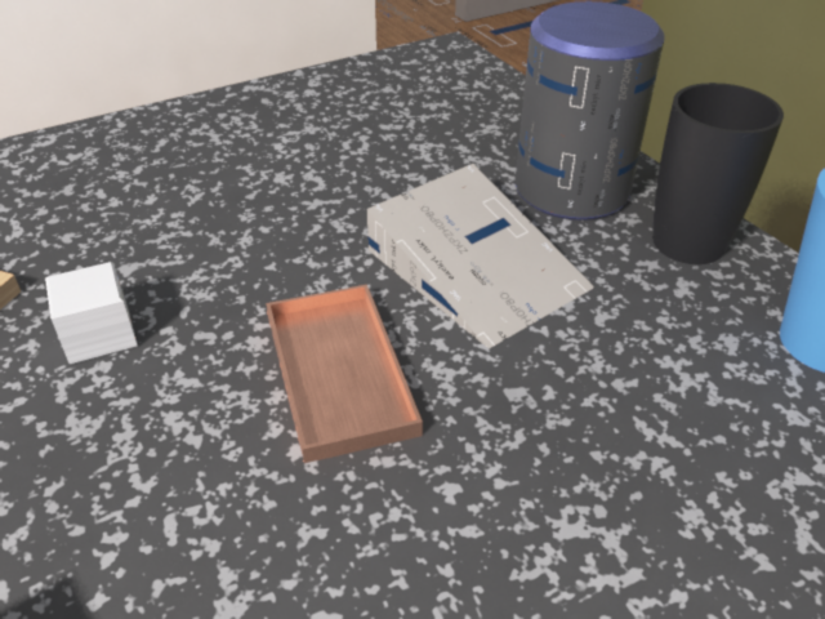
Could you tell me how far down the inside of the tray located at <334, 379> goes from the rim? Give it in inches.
0.3
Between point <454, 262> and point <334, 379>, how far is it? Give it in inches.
3.9
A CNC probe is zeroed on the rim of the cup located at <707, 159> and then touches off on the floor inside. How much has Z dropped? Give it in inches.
3.3
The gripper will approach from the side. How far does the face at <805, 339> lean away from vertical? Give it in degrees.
6
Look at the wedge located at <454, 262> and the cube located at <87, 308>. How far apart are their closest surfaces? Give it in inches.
5.4
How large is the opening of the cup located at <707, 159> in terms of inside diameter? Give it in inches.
2.0
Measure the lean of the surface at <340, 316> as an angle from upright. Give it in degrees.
90
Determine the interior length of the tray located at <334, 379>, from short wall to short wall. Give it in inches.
3.8
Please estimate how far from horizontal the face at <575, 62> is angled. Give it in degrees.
89
